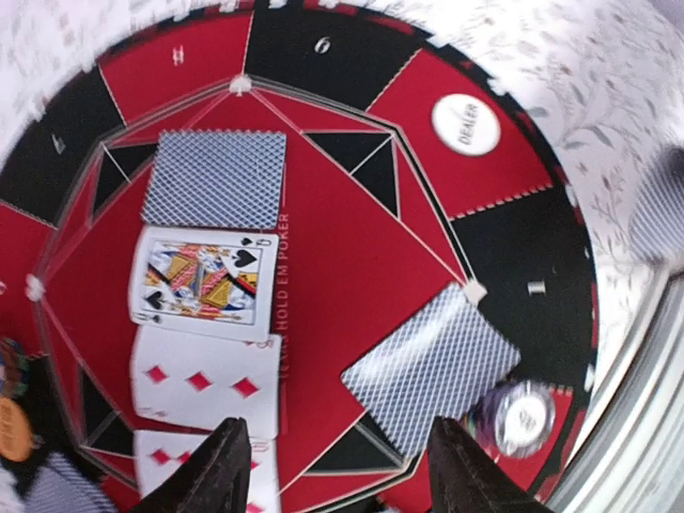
Question: For this photo, is the face-down card at (437, 367) or the white dealer disc at (467, 122) closer to the camera?
(A) the white dealer disc
(B) the face-down card
Answer: B

Question: Verify: the striped chip at (515, 420) has smaller depth from the camera than the spot at pixel (422, 231).
(A) Yes
(B) No
Answer: A

Question: Is the spot at pixel (50, 460) less than 300 millimeters out from the lens?
(A) Yes
(B) No
Answer: A

Question: how far away is the spot at pixel (414, 224) from the camera in this shot
(A) 210 millimeters
(B) 896 millimeters
(C) 101 millimeters
(D) 434 millimeters
Answer: A

Question: i need the depth for the spot at pixel (159, 139)
(A) 216 millimeters
(B) 137 millimeters
Answer: A

Question: Give me the depth of the spot at pixel (66, 327).
(A) 187 millimeters
(B) 130 millimeters
Answer: A

